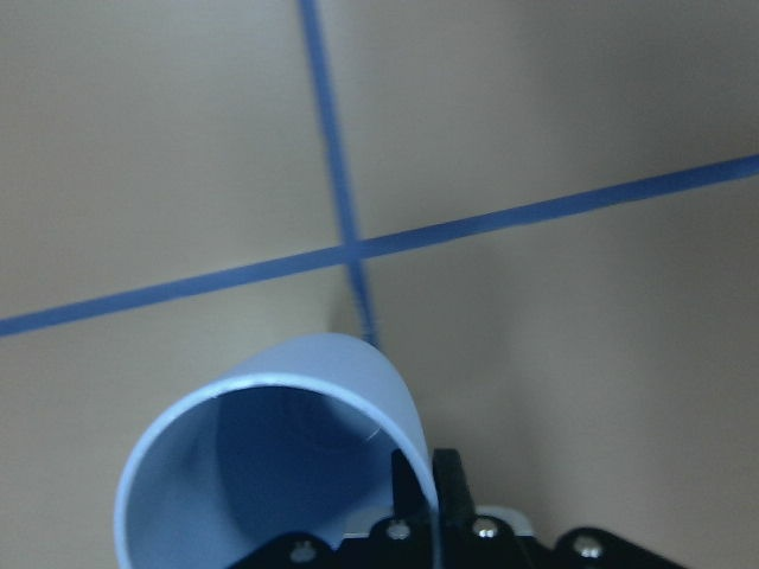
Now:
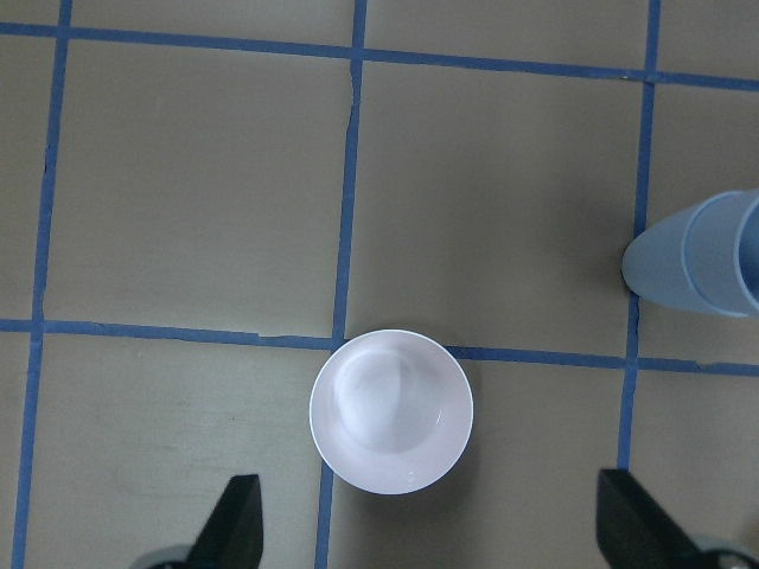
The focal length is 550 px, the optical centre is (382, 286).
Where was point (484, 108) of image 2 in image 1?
[572, 278]
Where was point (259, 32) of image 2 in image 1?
[200, 263]
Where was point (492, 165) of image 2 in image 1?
[611, 364]
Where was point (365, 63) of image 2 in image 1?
[368, 262]
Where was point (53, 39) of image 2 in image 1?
out of view
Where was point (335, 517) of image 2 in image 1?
out of view
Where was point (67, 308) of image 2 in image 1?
out of view
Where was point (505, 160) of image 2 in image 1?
[630, 351]
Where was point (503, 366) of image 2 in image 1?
out of view
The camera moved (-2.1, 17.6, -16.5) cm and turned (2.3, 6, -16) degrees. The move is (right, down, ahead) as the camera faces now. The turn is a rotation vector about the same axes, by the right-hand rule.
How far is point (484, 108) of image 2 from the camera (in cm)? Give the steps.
Match in image 1: (572, 278)
Lens distortion: small
With the camera's turn undone = (572, 278) rotated by (-2.3, -6, 16) degrees = (503, 343)
Disparity in y = 343 - 108 = 235 px
Pixels from centre = 343 - 286 = 57 px
Depth = (focal length × move down - pixels from centre × move ahead) / disparity = (550 × 17.6 - 57 × (-16.5)) / 235 = (9680 - (-940.5)) / 235 = 10620.5 / 235 = 45.2 cm
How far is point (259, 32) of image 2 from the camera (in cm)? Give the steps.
Match in image 1: (200, 263)
Lens distortion: small
With the camera's turn undone = (200, 263) rotated by (-2.3, -6, 16) degrees = (146, 225)
Disparity in y = 225 - 32 = 193 px
Pixels from centre = 225 - 286 = -61 px
Depth = (focal length × move down - pixels from centre × move ahead) / disparity = (550 × 17.6 - (-61) × (-16.5)) / 193 = (9680 - 1006.5) / 193 = 8673.5 / 193 = 44.9 cm
